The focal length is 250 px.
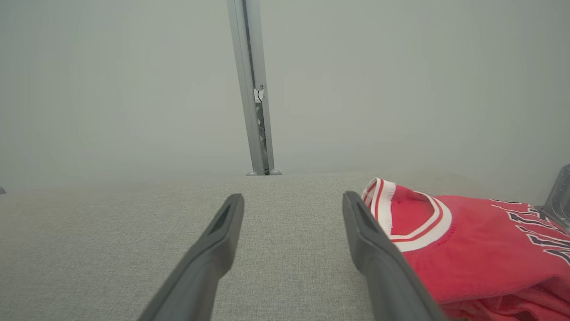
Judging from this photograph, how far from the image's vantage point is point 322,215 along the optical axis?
1.126ft

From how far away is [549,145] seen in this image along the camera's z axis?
698mm

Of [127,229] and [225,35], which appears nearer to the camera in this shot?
[127,229]

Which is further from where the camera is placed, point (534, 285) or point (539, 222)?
point (539, 222)

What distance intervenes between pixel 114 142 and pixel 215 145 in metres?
0.322

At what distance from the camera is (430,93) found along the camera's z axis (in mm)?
671

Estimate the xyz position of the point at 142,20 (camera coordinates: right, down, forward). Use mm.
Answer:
(-365, -359, 648)

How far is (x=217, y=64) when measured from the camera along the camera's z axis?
68.2 cm

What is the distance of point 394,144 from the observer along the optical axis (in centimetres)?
73.4

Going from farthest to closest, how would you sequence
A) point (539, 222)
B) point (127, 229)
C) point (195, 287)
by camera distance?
point (127, 229) > point (539, 222) > point (195, 287)

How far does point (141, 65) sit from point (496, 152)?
1.063 metres

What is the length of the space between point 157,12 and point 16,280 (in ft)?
2.082

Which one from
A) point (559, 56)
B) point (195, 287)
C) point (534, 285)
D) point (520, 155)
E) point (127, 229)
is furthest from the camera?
point (520, 155)

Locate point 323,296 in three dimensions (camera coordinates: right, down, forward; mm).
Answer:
(37, 132, 226)

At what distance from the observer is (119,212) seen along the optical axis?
0.382 metres

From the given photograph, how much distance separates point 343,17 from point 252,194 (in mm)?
502

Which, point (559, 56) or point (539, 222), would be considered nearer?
point (539, 222)

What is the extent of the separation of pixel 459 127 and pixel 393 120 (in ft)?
0.631

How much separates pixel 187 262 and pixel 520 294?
24.0cm

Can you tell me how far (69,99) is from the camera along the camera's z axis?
2.404 ft

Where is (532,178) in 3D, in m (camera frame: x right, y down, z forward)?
(0.792, 0.055, 0.741)

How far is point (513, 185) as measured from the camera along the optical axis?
757 mm

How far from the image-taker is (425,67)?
64.8 cm
